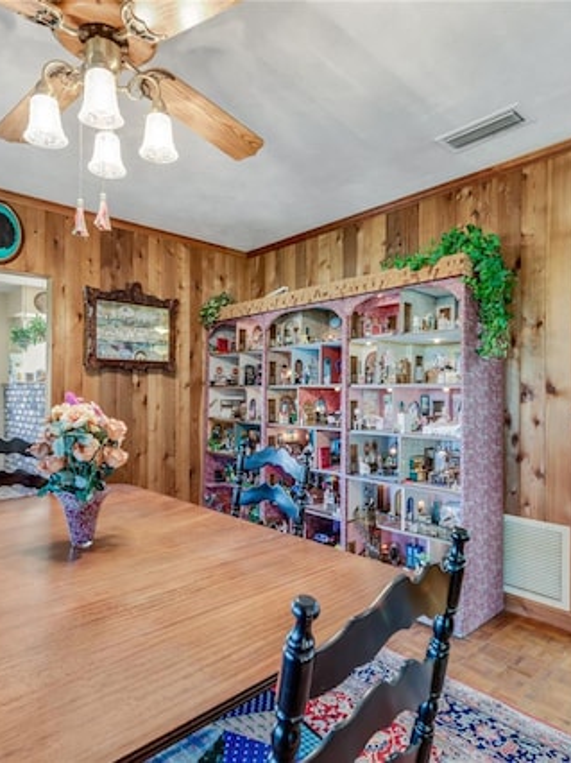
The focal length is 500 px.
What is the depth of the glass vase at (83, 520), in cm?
158.4
